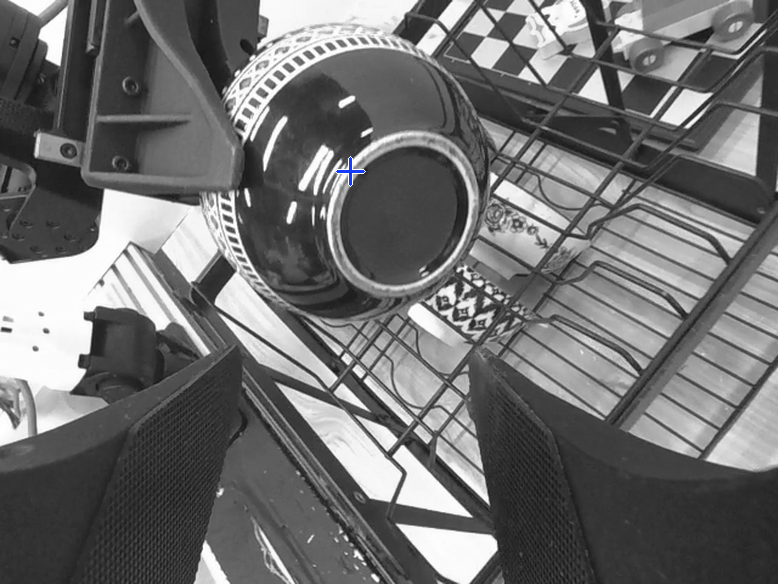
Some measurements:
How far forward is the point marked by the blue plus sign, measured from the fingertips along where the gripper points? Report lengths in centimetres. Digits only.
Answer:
4.2
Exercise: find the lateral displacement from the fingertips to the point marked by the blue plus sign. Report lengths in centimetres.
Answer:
0.1 to the left
